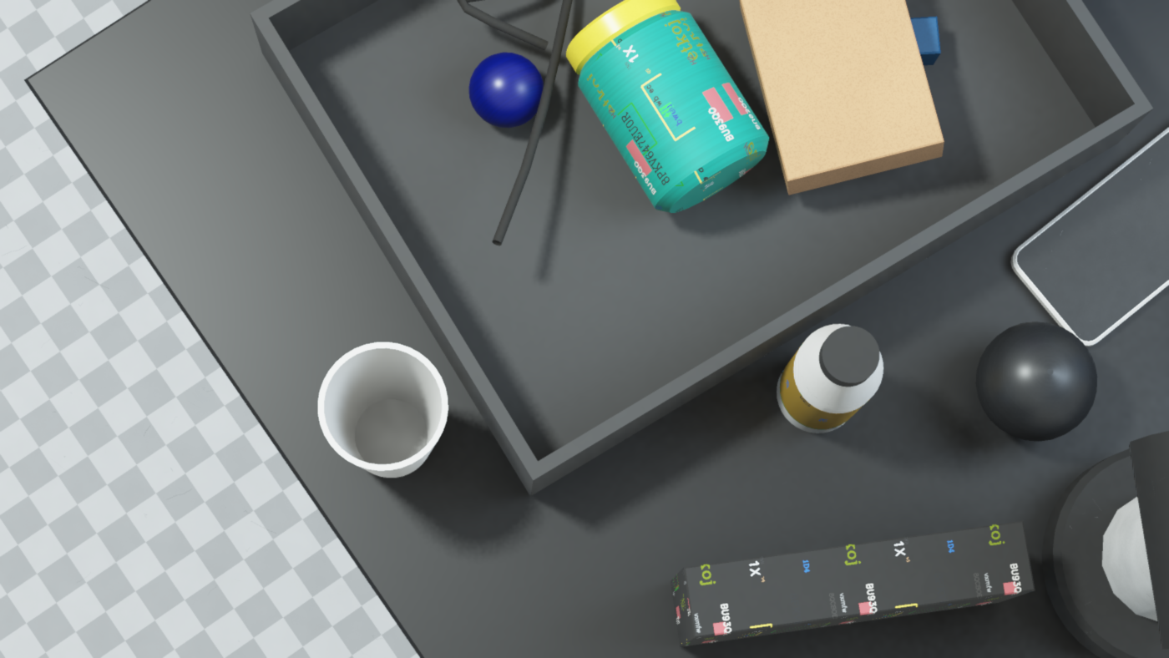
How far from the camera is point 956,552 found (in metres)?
1.266

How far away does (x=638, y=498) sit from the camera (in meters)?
1.358

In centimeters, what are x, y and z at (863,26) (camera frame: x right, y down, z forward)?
(15.7, -17.0, 135.4)

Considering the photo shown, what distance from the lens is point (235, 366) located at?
1.362 metres

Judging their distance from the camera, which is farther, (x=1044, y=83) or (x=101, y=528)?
(x=101, y=528)

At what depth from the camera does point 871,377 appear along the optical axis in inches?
49.89

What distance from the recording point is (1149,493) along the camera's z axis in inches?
46.86

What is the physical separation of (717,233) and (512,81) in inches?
5.80

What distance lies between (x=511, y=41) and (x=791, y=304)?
22.2 cm

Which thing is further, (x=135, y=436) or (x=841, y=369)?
(x=135, y=436)

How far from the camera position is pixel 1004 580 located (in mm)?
1264

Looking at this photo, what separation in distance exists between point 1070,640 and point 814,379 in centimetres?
22.7

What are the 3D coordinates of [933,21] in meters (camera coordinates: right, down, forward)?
(0.201, -0.177, 1.386)

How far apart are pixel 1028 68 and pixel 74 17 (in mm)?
1016

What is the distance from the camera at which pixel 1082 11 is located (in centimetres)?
134.2

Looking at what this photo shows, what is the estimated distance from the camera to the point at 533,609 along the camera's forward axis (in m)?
1.344

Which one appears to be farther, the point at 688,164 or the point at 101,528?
the point at 101,528
